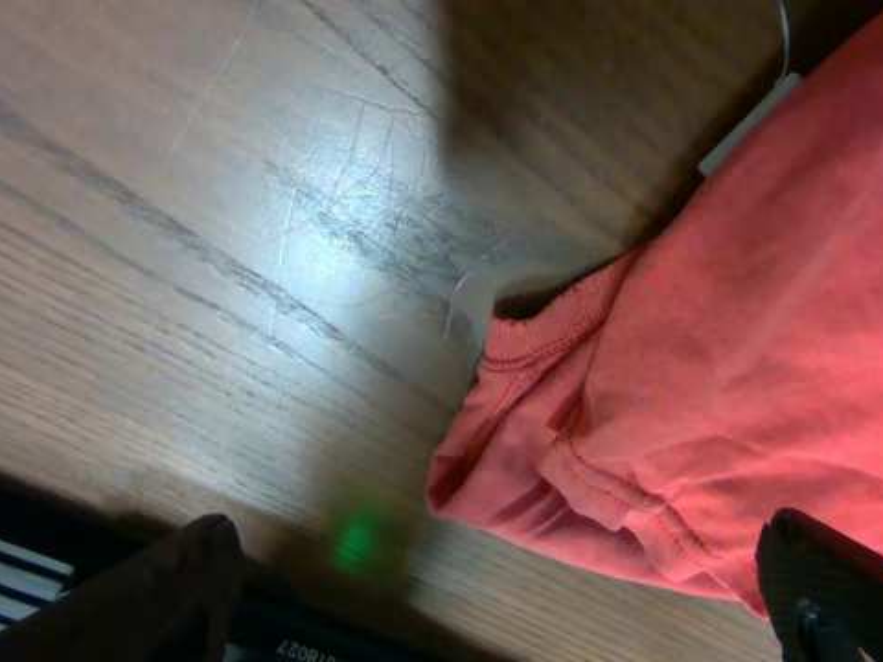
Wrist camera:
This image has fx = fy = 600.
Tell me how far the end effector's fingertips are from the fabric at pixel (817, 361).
4.5 in
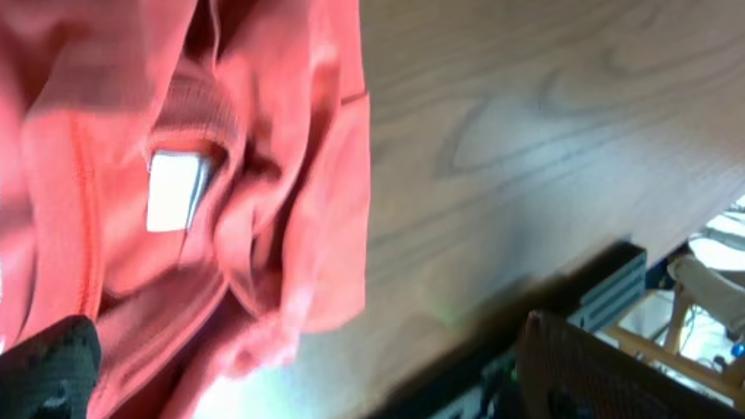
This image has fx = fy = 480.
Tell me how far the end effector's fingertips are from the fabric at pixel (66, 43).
4.7 in
